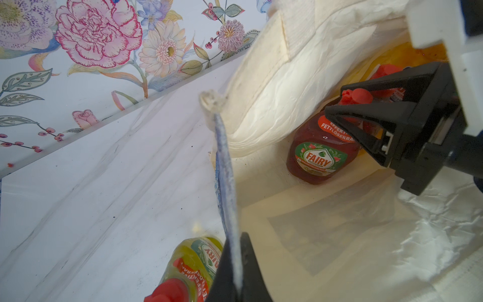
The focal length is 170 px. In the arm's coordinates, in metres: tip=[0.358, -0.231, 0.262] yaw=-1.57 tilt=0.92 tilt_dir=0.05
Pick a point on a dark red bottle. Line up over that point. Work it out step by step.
Dark red bottle: at (321, 153)
Spot straight below the gripper: (248, 237)
Gap right in the picture ≈ 0.107 m
Gap up in the picture ≈ 0.098 m
Picture right, in the arm's axes = (cos(yaw), sin(yaw)) = (cos(-1.57), sin(-1.57)) = (0.001, -1.000)
Picture up, in the arm's axes = (-sin(yaw), cos(yaw)) = (1.000, 0.001)
Move = gap right · picture right + gap up · picture up = 0.107 · (0.001, -1.000) + 0.098 · (1.000, 0.001) = (0.098, -0.107) m
New position = tip + move = (0.358, -0.231) + (0.098, -0.107) = (0.456, -0.338) m
Length of the move = √(0.098² + (-0.107)²) = 0.145 m
Lined up before moving (within 0.02 m)? 0.145 ≥ 0.02, so no
